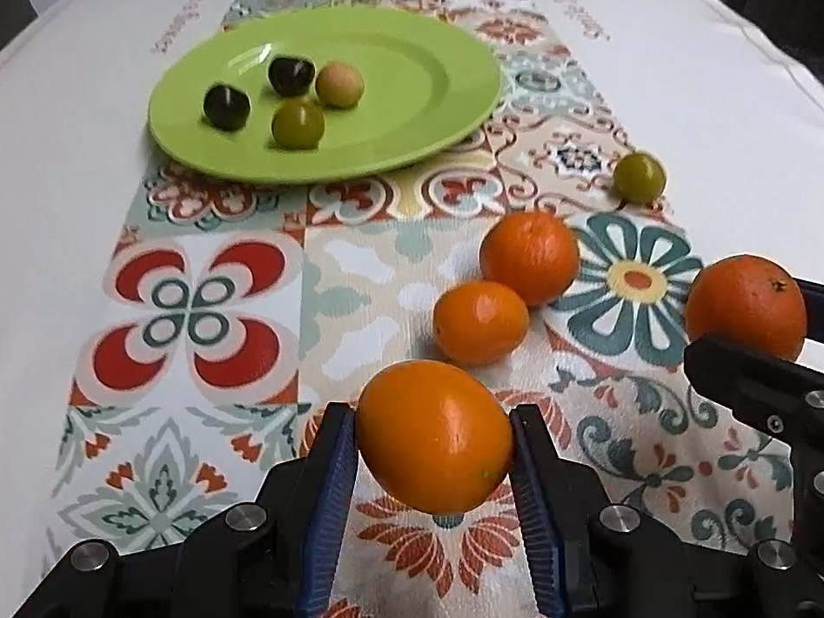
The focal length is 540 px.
If you removed whichever of the green fruit @ column 299, row 124 or the smooth orange @ column 435, row 439 is further right in the image, which would remain?
The green fruit
Leaving out the nearer of the smooth orange @ column 435, row 439 and the green fruit @ column 299, row 124 to the camera, is the smooth orange @ column 435, row 439 the one left?
No
Which of the smooth orange @ column 435, row 439 or the green fruit @ column 299, row 124 has the larger y coordinate if y increases upward in the image?
The green fruit
If the smooth orange @ column 435, row 439 and the green fruit @ column 299, row 124 traded places in a tray, with the green fruit @ column 299, row 124 moving to where the smooth orange @ column 435, row 439 is, which way in the image would the green fruit @ column 299, row 124 move, left or right?
Right
